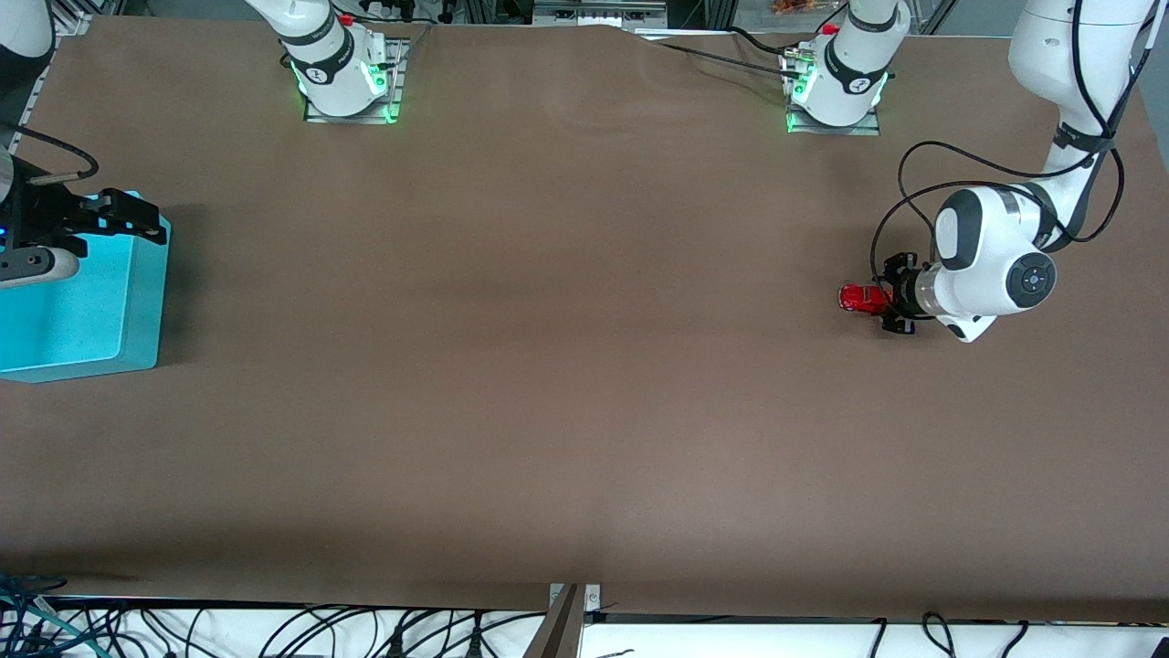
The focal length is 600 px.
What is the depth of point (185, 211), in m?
1.188
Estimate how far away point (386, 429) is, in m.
1.046
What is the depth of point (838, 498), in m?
1.010
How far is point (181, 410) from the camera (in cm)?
105.9
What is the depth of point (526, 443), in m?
1.038
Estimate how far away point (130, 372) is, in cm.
107.9
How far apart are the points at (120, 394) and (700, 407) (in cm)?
104.2
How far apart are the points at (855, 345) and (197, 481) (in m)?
1.181
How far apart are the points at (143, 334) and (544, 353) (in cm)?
72.7
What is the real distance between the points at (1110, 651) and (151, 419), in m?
1.648
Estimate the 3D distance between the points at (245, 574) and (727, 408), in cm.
85.1
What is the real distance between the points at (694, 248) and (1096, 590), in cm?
87.0
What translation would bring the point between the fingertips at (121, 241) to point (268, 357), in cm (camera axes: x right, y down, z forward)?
-3.5, 15.5, 39.0
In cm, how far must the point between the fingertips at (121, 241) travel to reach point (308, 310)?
42.7
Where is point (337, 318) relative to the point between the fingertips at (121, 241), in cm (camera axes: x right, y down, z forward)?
8.1, 8.2, 41.6
